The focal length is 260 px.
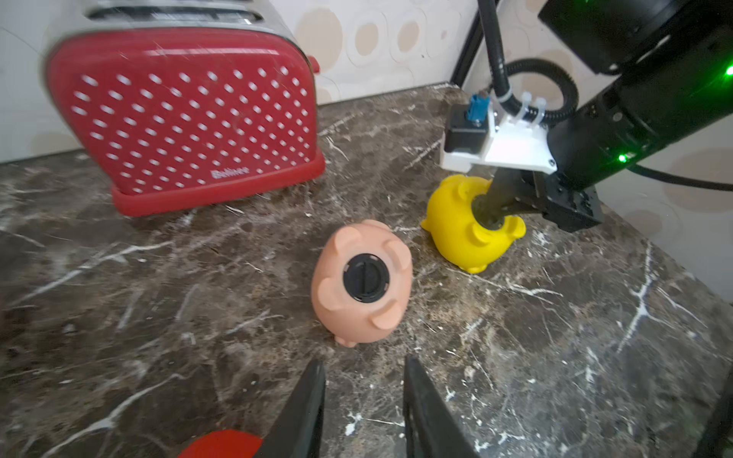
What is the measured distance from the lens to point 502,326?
0.33 metres

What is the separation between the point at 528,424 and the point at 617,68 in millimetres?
316

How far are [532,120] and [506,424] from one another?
287 mm

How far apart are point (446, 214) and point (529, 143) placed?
0.431 feet

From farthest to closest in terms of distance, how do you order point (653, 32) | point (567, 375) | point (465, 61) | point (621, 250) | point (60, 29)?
point (465, 61) > point (621, 250) > point (567, 375) > point (60, 29) > point (653, 32)

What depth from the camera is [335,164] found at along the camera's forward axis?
0.46 meters

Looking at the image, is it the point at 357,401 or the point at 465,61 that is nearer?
the point at 357,401

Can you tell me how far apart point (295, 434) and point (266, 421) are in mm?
232

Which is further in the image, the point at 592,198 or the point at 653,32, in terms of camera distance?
the point at 592,198

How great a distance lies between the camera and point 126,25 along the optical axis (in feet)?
0.73

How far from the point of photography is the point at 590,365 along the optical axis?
32.3 centimetres

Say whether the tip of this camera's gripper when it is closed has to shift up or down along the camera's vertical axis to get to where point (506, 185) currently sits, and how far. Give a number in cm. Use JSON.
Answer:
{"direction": "up", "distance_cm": 9.1}

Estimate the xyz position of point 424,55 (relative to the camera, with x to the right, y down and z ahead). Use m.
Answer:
(0.157, -0.413, 0.651)

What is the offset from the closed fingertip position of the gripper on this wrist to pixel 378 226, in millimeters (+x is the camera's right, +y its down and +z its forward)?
(17, -52, 182)

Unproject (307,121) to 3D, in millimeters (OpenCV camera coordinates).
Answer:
(-73, -132, 339)

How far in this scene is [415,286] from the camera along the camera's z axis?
34.6 cm

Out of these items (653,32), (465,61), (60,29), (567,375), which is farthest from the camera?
(465,61)

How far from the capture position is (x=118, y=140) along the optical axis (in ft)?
0.86

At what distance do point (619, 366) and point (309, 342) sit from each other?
0.39 m

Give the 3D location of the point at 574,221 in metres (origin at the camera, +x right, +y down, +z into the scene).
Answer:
(0.187, -0.006, 0.226)

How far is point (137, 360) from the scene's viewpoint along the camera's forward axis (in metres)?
0.26

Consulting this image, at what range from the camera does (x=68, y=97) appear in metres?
0.22

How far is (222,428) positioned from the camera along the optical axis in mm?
236

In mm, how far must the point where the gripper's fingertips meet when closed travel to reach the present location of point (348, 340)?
166

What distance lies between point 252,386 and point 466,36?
84.2 centimetres

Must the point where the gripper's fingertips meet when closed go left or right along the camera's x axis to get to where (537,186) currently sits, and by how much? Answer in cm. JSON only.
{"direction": "right", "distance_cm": 15.1}

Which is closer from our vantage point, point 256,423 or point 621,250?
point 256,423
